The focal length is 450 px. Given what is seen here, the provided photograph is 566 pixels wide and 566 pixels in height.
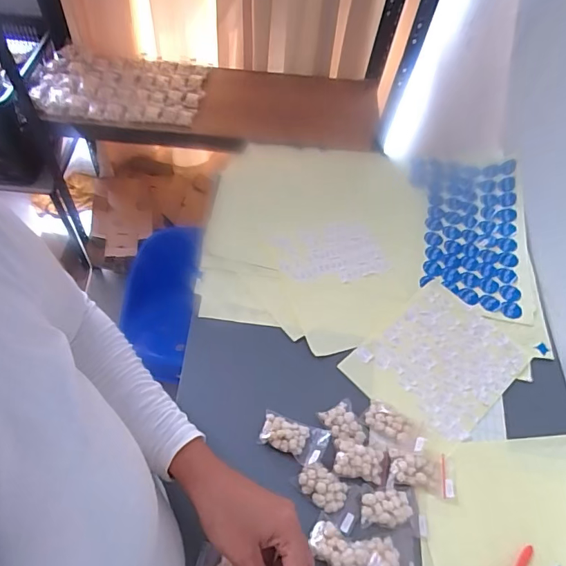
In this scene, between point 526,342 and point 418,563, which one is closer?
point 418,563

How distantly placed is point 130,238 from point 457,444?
120.0 cm

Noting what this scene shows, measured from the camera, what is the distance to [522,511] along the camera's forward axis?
506 mm

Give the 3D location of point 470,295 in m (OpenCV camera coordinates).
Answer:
(0.265, 0.018, 0.661)

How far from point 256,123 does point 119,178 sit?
26.32 inches

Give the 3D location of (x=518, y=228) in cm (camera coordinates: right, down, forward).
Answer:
(36.3, -8.4, 72.9)

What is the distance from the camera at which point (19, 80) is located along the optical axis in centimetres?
98.0

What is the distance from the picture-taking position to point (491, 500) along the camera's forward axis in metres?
0.509

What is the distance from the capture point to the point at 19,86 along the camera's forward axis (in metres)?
0.999

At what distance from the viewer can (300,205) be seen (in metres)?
0.829

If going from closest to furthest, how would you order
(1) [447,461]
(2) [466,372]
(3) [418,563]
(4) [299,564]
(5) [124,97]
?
1. (4) [299,564]
2. (3) [418,563]
3. (1) [447,461]
4. (2) [466,372]
5. (5) [124,97]

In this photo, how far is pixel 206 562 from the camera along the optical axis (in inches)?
17.19

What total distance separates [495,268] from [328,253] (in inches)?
9.76

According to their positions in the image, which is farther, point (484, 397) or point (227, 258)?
point (227, 258)

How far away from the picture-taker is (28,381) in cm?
21.6

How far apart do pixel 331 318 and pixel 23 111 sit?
928mm

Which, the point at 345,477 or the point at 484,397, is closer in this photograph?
the point at 345,477

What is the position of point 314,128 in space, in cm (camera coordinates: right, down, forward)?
(7.5, -38.7, 114.6)

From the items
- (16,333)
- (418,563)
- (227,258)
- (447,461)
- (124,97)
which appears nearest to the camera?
(16,333)

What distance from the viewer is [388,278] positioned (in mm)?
660

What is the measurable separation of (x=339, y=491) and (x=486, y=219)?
1.606ft

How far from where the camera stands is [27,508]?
197 millimetres

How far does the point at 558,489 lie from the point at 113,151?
4.655 feet
